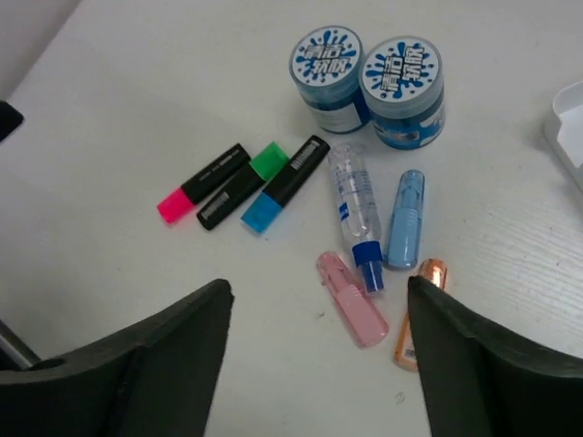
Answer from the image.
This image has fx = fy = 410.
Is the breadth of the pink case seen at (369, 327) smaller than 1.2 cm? Nope
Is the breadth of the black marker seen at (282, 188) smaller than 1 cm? Nope
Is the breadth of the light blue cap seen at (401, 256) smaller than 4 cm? Yep
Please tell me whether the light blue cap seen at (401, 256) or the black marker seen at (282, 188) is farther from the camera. The black marker
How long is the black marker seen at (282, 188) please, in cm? Approx. 10.4 cm
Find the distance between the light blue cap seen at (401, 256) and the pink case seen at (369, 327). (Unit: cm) Approx. 6.2 cm
